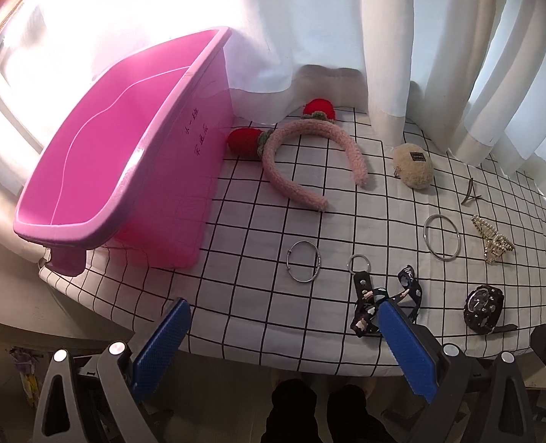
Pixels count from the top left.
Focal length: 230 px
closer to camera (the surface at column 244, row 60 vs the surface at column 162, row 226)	surface at column 162, row 226
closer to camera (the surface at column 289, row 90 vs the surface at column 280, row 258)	surface at column 280, row 258
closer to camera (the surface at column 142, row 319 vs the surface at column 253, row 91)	surface at column 142, row 319
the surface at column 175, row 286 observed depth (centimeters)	29.2
